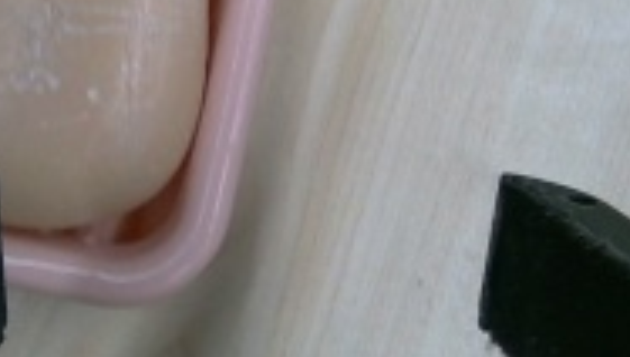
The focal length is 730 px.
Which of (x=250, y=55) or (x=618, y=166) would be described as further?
(x=618, y=166)

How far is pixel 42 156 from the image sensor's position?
0.380 feet

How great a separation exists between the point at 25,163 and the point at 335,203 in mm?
72

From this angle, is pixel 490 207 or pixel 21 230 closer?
pixel 21 230

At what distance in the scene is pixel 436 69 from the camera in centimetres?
17.0

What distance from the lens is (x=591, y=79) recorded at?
175mm

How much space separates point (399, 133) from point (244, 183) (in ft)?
0.12

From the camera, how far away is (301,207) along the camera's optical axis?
16.4 cm

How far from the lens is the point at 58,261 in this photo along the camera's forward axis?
124 millimetres

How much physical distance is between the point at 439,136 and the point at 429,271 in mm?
30

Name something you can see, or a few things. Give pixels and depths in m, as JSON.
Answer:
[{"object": "soap dish", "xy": [210, 190], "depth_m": 0.127}]

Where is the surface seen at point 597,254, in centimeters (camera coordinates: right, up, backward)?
(3.0, -0.8, -8.6)

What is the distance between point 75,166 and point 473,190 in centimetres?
9.1

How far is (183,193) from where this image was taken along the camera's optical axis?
129 mm

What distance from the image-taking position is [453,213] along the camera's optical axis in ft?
0.56

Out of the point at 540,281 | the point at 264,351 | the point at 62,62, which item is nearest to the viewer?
the point at 540,281

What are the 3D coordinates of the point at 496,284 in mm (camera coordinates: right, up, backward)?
(24, -14, -103)

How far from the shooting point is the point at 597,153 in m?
0.17
